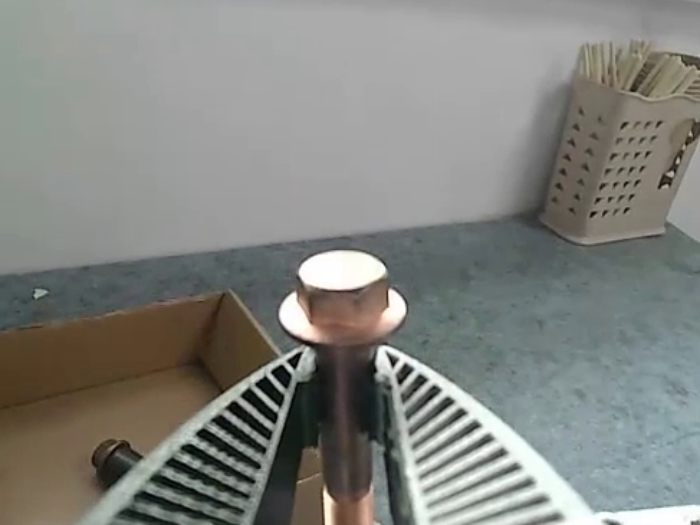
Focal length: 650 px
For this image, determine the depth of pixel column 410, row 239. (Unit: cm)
Maybe 61.6 cm.
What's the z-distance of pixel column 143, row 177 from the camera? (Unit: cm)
I'd say 48.5 cm.
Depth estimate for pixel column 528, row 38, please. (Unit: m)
It's about 0.587 m away.
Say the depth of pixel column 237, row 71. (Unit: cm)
Approximately 47.8 cm.
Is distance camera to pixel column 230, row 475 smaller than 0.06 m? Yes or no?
no
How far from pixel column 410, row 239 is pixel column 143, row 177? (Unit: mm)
About 252 mm apart.
